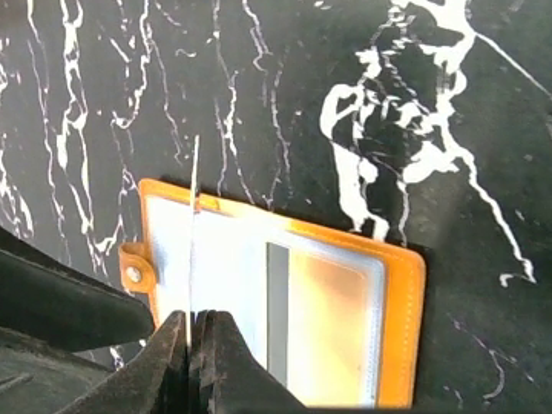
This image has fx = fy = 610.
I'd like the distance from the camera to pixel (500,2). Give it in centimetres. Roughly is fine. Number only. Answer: 17
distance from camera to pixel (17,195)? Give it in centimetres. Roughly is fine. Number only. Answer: 43
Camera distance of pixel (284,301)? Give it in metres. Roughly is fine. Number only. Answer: 0.24
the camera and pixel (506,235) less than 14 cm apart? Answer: Nope
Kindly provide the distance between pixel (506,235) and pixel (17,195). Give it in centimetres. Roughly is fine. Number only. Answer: 36
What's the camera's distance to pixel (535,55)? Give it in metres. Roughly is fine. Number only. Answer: 0.17
